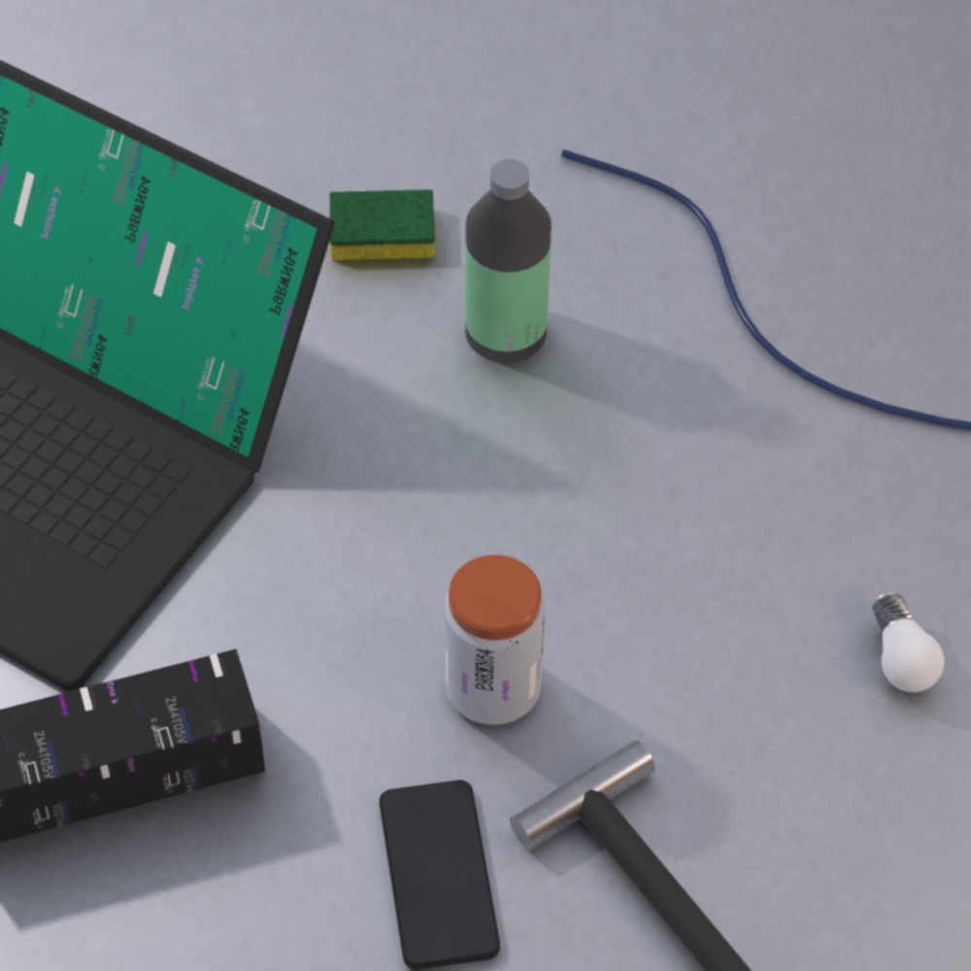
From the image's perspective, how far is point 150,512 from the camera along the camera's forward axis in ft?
6.539

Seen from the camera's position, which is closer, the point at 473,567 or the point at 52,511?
the point at 473,567

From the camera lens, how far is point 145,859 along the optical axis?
1831mm

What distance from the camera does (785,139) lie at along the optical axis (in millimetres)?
2249

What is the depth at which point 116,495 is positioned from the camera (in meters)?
2.002

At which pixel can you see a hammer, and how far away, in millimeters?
(627, 848), 1812 millimeters

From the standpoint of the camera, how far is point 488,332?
2073 mm

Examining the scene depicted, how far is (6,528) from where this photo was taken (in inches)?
78.10

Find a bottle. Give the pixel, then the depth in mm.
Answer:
(507, 268), 2005 mm

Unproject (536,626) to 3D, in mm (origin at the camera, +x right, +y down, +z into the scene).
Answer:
(36, 99, 1818)

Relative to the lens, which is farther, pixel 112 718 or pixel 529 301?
pixel 529 301

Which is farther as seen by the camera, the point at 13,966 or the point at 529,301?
the point at 529,301

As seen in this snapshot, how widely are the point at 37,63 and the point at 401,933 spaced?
917 mm

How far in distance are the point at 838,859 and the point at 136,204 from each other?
2.399 ft

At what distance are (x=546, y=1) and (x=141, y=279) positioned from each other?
54.0cm

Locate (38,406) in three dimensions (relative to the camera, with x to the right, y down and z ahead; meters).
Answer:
(-0.355, -0.063, 2.053)

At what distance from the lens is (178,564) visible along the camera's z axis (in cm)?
196.8

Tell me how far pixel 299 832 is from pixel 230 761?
7.1 cm

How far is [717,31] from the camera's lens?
2327 mm
